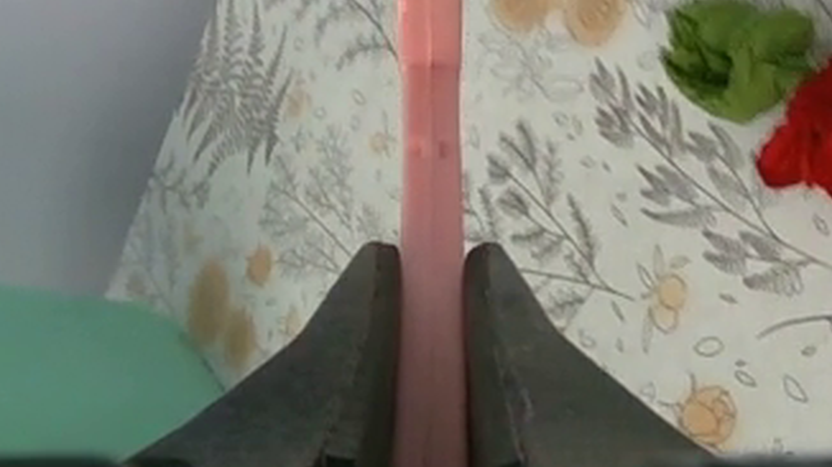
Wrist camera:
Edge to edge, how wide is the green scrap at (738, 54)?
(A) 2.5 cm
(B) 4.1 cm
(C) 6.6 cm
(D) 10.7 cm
B
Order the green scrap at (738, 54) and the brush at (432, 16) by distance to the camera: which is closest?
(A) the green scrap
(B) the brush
B
